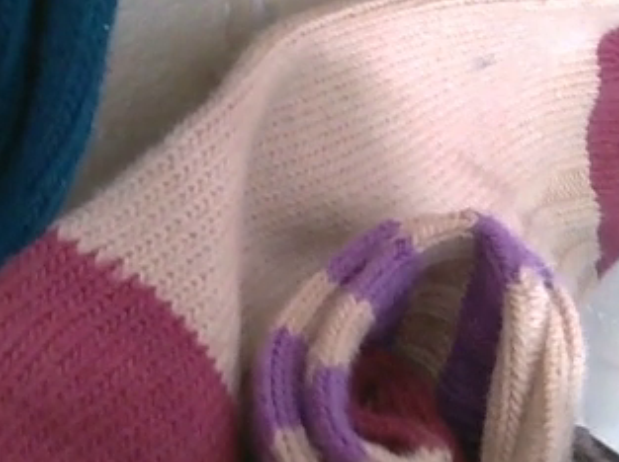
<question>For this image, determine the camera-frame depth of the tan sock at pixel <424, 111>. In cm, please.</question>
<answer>11.9 centimeters</answer>
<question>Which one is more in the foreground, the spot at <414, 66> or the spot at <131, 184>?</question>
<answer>the spot at <131, 184></answer>
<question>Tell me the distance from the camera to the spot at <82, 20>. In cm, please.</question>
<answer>7.0 centimeters</answer>
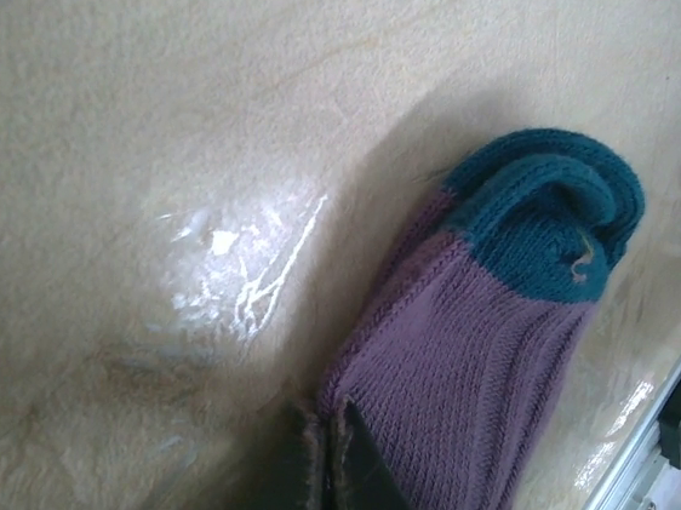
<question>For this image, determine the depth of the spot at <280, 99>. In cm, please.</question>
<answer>7.2 centimeters</answer>
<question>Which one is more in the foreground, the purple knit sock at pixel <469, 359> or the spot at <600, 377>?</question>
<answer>the purple knit sock at pixel <469, 359></answer>
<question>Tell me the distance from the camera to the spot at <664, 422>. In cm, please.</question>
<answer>27.3 centimeters</answer>
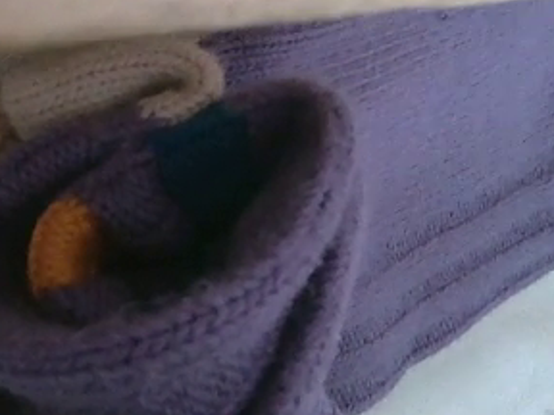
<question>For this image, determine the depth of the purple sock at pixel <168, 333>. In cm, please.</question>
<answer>6.3 centimeters</answer>
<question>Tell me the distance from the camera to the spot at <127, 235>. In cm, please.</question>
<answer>7.6 centimeters</answer>
